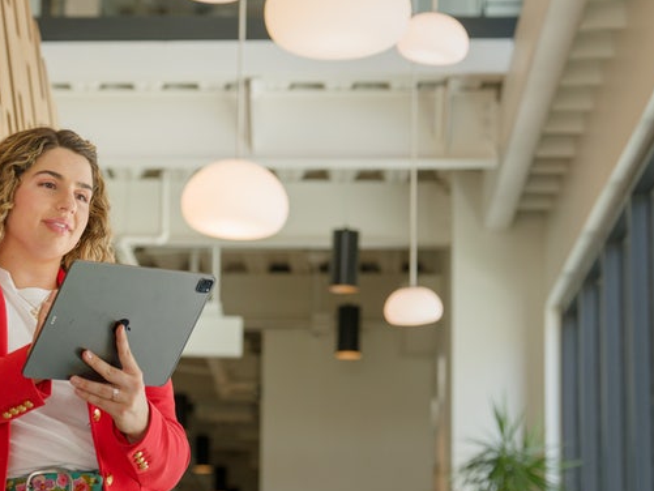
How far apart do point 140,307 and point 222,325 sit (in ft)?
25.9

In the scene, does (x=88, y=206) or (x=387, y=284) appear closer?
(x=88, y=206)

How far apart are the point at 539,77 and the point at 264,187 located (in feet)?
7.95

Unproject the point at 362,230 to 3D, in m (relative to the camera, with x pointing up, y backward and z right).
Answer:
(0.10, -10.27, 0.24)

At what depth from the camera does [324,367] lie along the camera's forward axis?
13554mm

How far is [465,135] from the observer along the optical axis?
8.71m

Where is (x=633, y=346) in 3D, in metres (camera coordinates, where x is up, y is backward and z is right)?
(-0.47, -6.79, 1.41)

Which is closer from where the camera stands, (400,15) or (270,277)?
(400,15)

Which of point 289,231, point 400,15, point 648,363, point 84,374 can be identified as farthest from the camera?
point 289,231

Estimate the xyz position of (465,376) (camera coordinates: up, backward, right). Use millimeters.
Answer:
(-875, -9841, 923)

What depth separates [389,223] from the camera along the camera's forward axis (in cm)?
1032

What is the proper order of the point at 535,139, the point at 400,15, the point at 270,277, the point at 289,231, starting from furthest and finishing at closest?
the point at 270,277 → the point at 289,231 → the point at 535,139 → the point at 400,15

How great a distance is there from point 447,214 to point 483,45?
271cm

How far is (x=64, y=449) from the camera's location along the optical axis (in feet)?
7.37

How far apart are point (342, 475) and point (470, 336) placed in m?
3.82

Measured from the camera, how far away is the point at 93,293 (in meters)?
2.14

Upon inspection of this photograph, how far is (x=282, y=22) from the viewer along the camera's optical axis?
3868mm

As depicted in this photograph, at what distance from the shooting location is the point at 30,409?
2.15m

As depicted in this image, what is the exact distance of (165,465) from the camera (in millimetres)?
2293

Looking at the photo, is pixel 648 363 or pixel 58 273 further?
pixel 648 363

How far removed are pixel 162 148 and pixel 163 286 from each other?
21.9ft

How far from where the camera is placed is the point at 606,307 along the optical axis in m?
7.67

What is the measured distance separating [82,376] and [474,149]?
6.71 metres
